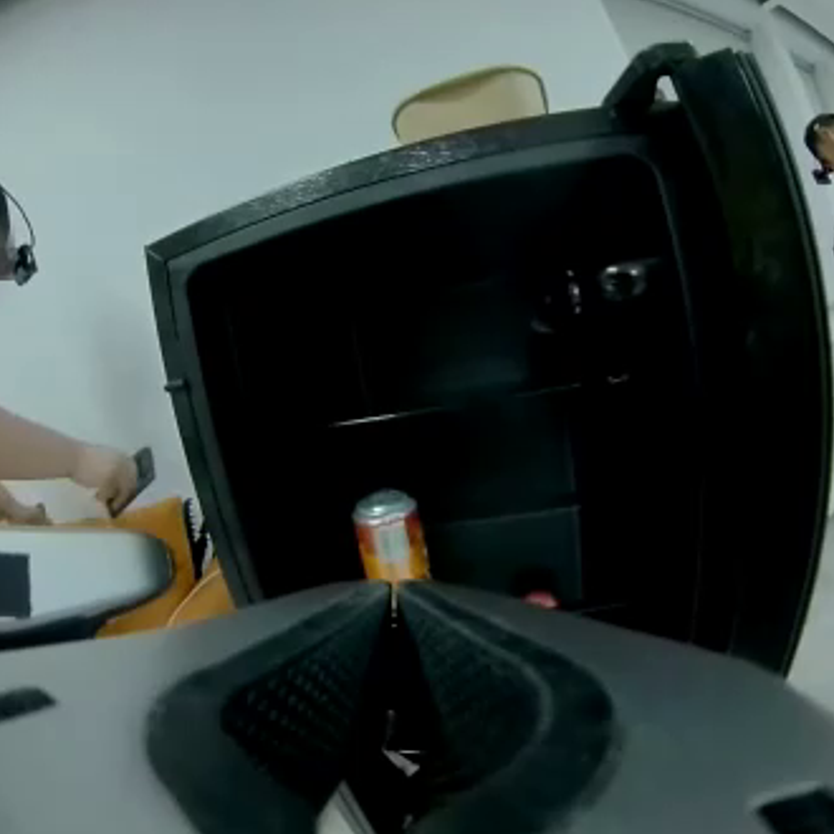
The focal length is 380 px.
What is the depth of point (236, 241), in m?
0.235
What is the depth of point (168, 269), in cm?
24.9
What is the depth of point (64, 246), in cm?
87.0
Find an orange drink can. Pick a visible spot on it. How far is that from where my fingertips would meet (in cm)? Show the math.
Where the fingertips would meet: at (366, 571), depth ≈ 10.7 cm
Orange drink can: at (387, 534), depth ≈ 33.1 cm
Forward = object depth − fingertip depth = 33.1 − 10.7 = 22.4 cm
Right of the fingertips ≈ 0.5 cm
Down from the fingertips ≈ 7.5 cm
Total distance = √(forward² + right² + down²) = √(22.4² + 0.5² + 7.5²) = 23.6 cm
